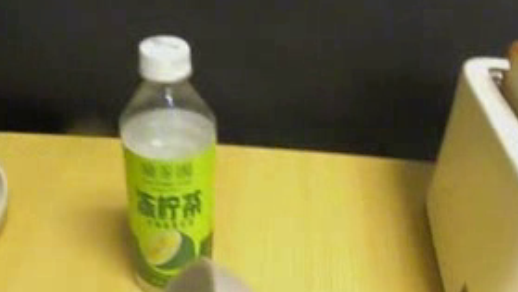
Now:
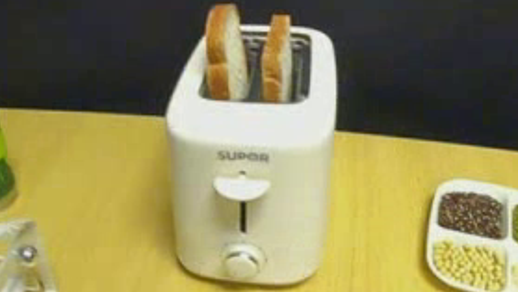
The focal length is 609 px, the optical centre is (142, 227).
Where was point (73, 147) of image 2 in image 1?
[247, 196]
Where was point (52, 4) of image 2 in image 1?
[202, 6]
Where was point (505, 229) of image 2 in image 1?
out of view
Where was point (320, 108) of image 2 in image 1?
out of view
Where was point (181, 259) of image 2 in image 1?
out of view
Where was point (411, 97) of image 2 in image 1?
out of view
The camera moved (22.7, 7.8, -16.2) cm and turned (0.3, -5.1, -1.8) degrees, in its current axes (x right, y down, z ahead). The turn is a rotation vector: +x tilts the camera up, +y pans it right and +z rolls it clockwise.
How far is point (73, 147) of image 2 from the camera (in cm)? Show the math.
Match in image 1: (247, 196)
Lens distortion: too large to triangulate
Depth by eye ≈ 67.6 cm
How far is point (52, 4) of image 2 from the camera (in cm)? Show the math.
Match in image 1: (202, 6)
Lens distortion: too large to triangulate
Depth by eye ≈ 70.7 cm
